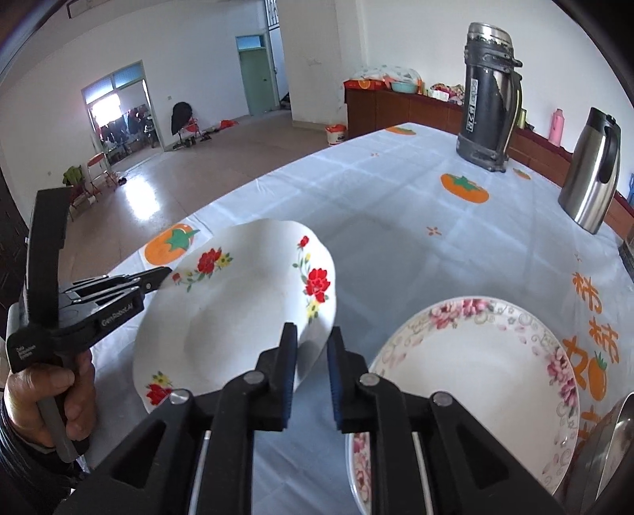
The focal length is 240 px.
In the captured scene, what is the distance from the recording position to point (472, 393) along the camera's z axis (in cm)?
12.7

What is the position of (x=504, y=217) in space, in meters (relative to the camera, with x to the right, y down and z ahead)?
(0.283, -0.078, 0.264)

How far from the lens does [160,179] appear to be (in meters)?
2.870

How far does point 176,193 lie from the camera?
7.929 ft

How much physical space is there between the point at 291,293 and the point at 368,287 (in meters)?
0.076

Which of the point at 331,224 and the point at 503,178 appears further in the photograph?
the point at 503,178

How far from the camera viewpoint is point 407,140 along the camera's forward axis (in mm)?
484

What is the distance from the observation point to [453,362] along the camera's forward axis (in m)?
0.143

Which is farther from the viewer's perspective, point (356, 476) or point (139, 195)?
point (139, 195)

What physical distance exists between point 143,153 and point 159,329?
241.55 inches

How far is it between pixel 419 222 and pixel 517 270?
135mm

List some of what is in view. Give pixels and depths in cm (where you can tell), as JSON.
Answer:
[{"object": "pink-flower plate", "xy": [476, 376], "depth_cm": 13.3}, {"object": "steel jug", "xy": [591, 170]}, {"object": "red-flower plate", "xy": [246, 317], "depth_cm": 16.9}, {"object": "dark flask", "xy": [491, 99]}, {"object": "steel bowl", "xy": [618, 436]}]

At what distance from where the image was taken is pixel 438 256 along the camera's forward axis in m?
0.224

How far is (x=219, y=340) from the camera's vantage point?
0.160 metres

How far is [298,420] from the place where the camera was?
0.451 feet

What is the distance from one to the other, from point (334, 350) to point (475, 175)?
17.80 inches

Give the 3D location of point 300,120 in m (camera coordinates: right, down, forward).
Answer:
(-0.165, -2.511, 3.486)

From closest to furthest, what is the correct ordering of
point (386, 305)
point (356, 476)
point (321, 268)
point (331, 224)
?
point (356, 476)
point (321, 268)
point (386, 305)
point (331, 224)
